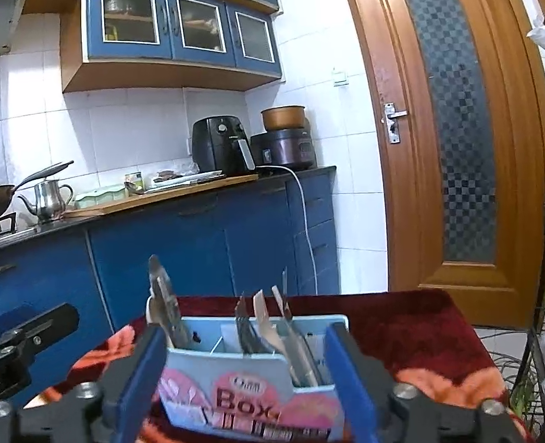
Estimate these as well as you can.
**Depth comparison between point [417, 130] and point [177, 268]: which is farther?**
Point [417, 130].

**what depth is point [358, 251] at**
~64.9 inches.

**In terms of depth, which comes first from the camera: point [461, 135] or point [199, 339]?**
Point [199, 339].

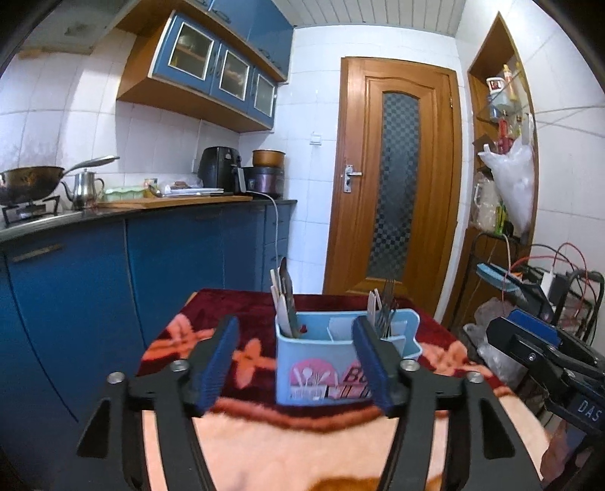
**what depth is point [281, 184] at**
~59.4 inches.

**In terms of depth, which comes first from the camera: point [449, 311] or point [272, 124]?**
Point [449, 311].

